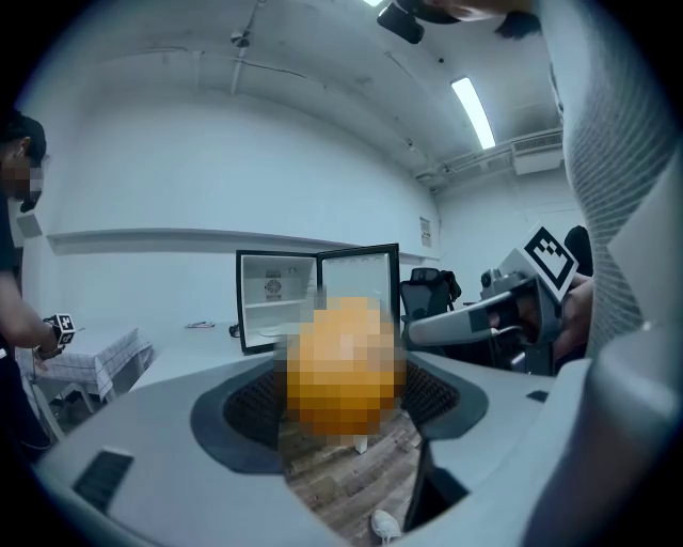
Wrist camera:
In this photo, of the spot at pixel (429, 224) and the spot at pixel (279, 246), the more distant one is the spot at pixel (429, 224).
Relative to the camera, the spot at pixel (264, 389) sits at a depth of 0.2 feet.
Looking at the spot at pixel (345, 316) and the spot at pixel (367, 169), what sits nearer the lens is the spot at pixel (345, 316).
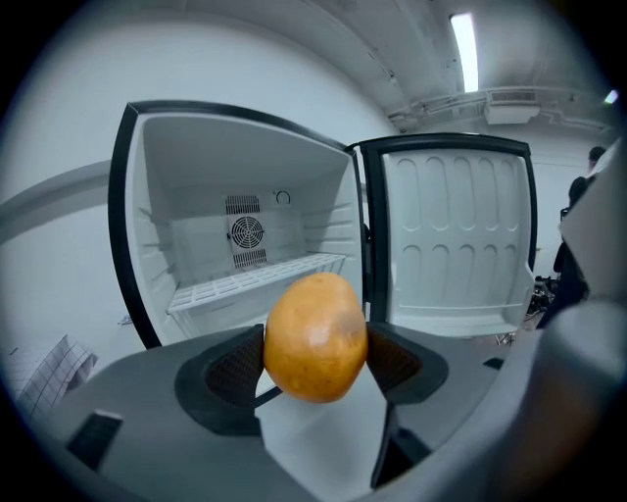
In this photo, of the spot at pixel (418, 358) and the spot at pixel (399, 171), the more distant one is the spot at pixel (399, 171).
Relative to the camera, the spot at pixel (212, 259) sits at a depth of 1.0 feet.
Looking at the spot at pixel (301, 313) and the spot at pixel (193, 226), what sits nearer the lens is the spot at pixel (301, 313).
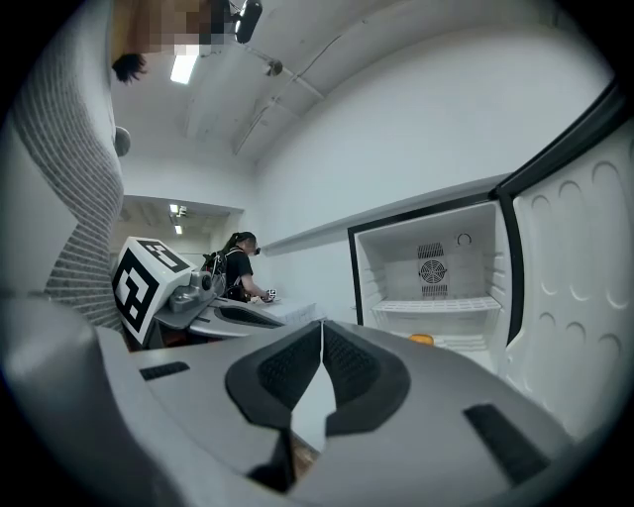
In this photo, of the spot at pixel (391, 296) and the spot at pixel (334, 144), the more distant one is the spot at pixel (334, 144).
Relative to the camera, the spot at pixel (353, 172) sits at a depth of 3.7 feet.
Looking at the spot at pixel (430, 177) and the spot at pixel (294, 121), what sits nearer the lens is the spot at pixel (430, 177).
